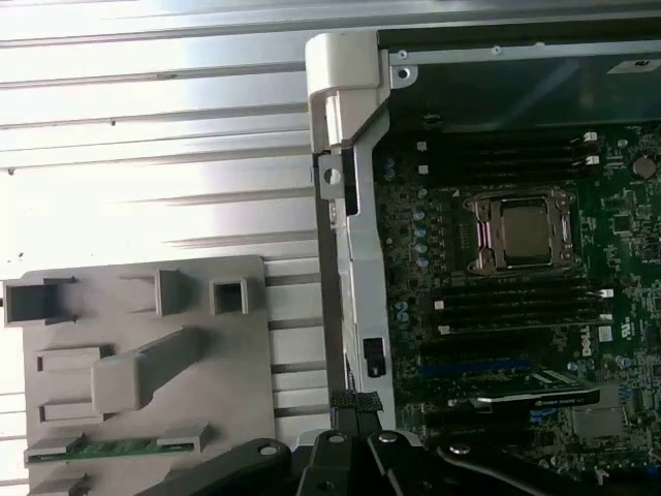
Distance from pixel (x=477, y=207) to pixel (x=389, y=52), in meters? Answer: roughly 0.186 m
Is pixel (x=552, y=344) out past 0.75 m from the camera? Answer: No
I want the one farther from the camera, pixel (x=389, y=52) or pixel (x=35, y=190). Answer: pixel (x=35, y=190)
How far back from the lens is pixel (x=477, y=207), in meters? Answer: 0.356 m or so.
At what distance from the camera does pixel (x=641, y=192) appear, in meters? Answer: 0.364 m or so.
distance from camera to pixel (x=273, y=285), in meters? Answer: Maybe 0.373 m.
